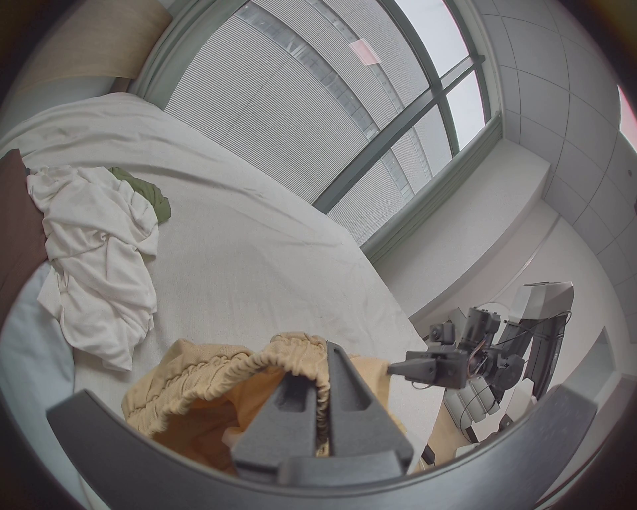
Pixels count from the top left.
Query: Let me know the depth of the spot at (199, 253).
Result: 27.4 cm
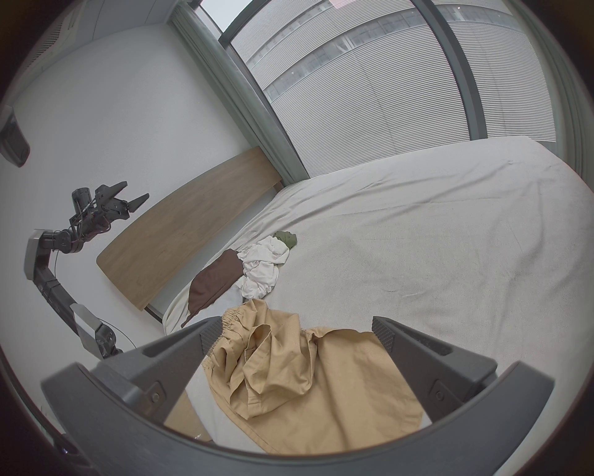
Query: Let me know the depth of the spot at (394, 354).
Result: 6.4 cm
